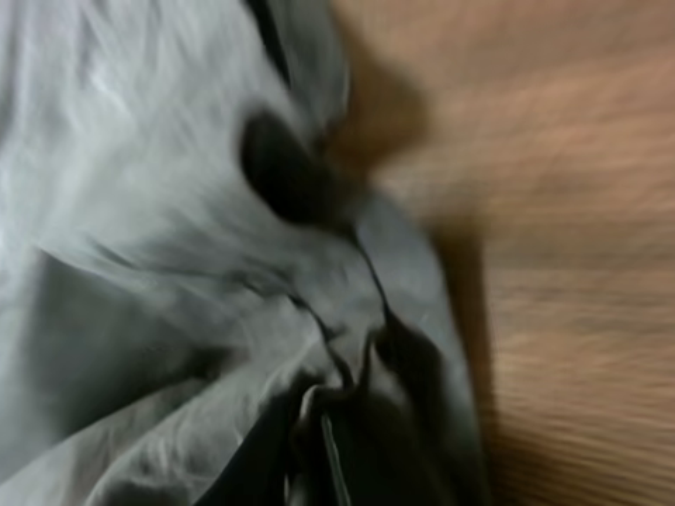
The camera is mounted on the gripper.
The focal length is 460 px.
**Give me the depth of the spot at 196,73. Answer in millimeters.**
156 mm

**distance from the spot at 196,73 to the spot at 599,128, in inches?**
5.0 in

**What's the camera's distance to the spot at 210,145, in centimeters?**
14.4 cm

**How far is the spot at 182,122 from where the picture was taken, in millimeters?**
158 mm

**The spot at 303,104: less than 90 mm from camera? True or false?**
false

